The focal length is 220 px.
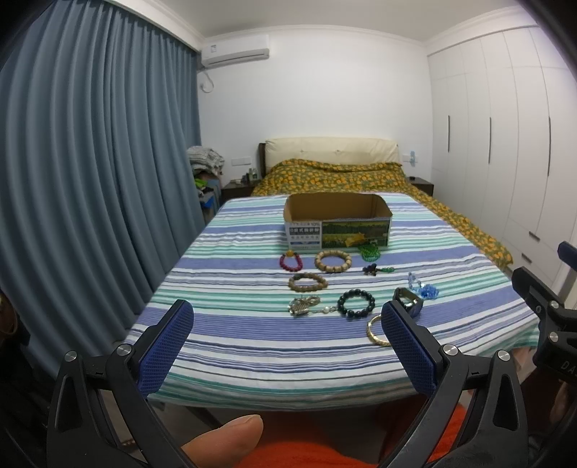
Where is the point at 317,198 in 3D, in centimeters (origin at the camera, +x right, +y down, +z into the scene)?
(10.2, -13.2, 71.9)

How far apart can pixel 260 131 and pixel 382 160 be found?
156.9 cm

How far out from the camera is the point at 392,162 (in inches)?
95.97

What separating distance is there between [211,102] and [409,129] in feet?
8.702

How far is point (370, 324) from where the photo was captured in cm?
33.6

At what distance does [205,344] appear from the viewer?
32.2 cm

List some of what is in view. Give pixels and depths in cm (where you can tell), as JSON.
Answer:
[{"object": "striped cloth", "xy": [234, 346], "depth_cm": 32.2}, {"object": "red bead bracelet", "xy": [290, 261]}, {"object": "open cardboard box", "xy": [337, 225], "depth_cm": 55.0}]

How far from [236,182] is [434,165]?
2769 mm

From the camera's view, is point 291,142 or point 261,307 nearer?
point 261,307

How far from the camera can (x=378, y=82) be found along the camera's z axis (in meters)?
2.164

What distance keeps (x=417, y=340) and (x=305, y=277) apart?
41.2cm

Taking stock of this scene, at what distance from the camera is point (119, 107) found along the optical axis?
101.8 centimetres

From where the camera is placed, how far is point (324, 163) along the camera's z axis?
247.7cm

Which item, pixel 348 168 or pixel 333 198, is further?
pixel 348 168

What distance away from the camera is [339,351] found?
30.0 cm

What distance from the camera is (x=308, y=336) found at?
0.336m

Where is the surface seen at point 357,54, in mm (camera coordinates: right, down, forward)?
(901, -2343, 2007)

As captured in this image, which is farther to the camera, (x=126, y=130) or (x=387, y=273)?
(x=126, y=130)
